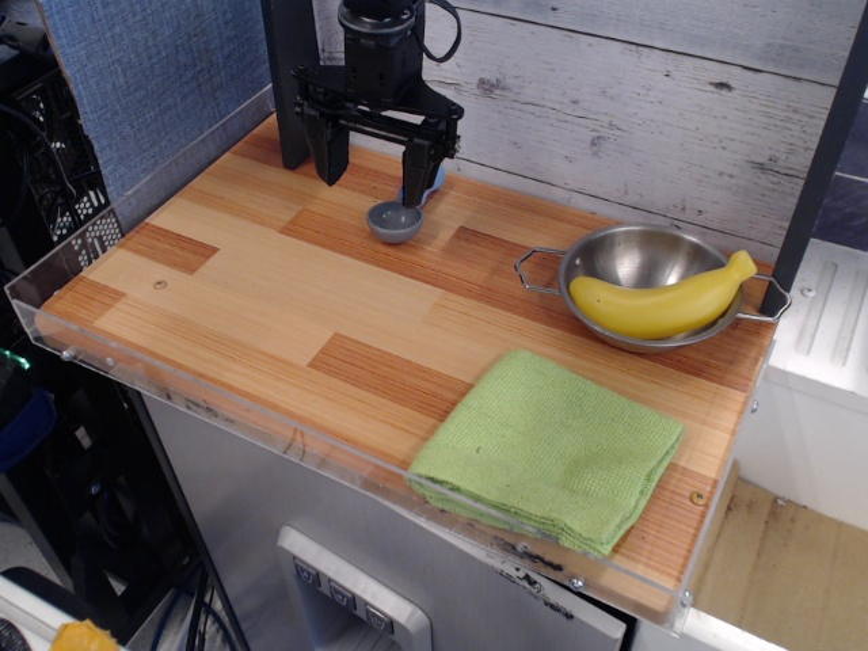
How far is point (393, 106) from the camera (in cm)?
45.2
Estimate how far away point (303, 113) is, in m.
0.487
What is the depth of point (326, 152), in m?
0.488
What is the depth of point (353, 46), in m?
0.434
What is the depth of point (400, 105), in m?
0.453
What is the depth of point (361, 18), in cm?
42.0
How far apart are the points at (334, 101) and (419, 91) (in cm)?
5.5
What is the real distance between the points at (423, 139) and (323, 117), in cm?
6.1
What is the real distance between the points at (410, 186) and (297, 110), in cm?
8.1
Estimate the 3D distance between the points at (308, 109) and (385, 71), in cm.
6.0
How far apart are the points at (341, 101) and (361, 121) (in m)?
0.022
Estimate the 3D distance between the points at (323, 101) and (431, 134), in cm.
6.8
